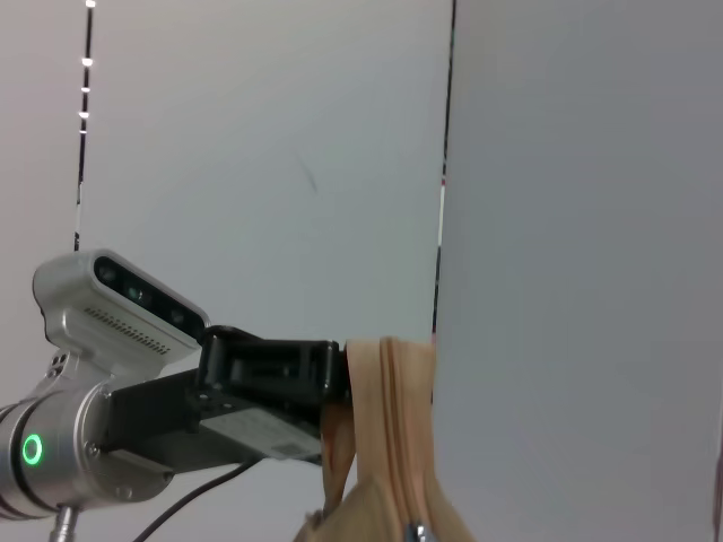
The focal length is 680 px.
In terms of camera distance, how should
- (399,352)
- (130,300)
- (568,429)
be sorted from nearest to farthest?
(399,352) < (130,300) < (568,429)

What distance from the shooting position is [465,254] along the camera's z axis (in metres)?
0.796

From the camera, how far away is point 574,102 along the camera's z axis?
0.649 m

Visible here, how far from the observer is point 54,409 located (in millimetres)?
308

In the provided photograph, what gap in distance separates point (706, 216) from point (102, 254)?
0.422 metres

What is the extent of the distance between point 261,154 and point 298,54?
12.2 centimetres

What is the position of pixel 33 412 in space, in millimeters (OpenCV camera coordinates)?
(-154, 65, 318)

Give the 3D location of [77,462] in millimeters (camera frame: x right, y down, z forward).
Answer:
(-123, 80, 292)

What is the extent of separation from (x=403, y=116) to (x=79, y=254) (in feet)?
1.811

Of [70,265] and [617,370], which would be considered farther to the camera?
[617,370]

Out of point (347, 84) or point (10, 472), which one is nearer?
point (10, 472)

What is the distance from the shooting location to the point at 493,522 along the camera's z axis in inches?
28.28

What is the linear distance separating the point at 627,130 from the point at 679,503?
0.303 metres

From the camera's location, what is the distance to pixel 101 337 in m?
0.356

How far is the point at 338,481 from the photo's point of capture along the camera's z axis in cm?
23.1

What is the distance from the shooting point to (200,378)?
228 millimetres

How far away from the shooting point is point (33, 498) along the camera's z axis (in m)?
0.314

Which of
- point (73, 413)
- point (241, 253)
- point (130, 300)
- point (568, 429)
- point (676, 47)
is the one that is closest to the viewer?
point (73, 413)

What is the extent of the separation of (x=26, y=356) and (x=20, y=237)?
118mm

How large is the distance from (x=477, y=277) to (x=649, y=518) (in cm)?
31.5

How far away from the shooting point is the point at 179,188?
0.733m

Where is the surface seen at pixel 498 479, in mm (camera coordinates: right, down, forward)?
(135, 216, 716)

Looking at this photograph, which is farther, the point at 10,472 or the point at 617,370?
the point at 617,370
